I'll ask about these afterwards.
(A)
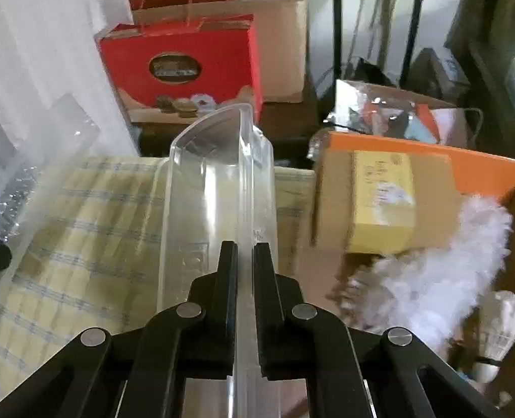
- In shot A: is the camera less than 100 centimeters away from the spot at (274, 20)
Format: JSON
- {"value": true}
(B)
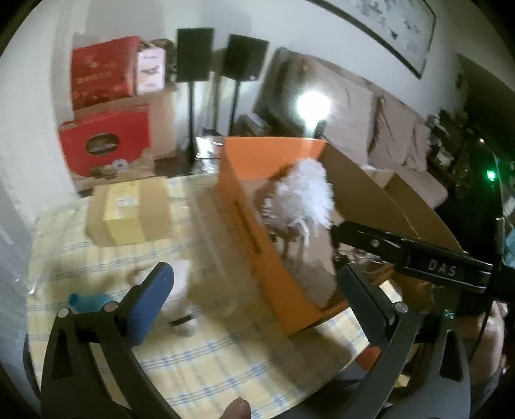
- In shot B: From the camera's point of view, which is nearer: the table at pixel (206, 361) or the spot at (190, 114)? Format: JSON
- {"value": "table at pixel (206, 361)"}
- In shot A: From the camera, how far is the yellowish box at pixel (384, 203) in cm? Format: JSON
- {"value_cm": 23}
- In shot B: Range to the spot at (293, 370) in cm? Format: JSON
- {"value_cm": 17}
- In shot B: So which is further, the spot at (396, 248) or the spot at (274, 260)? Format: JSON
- {"value": "spot at (274, 260)"}
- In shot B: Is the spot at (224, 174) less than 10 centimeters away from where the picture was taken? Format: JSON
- {"value": false}
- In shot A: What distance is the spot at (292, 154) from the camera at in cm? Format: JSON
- {"value_cm": 68}
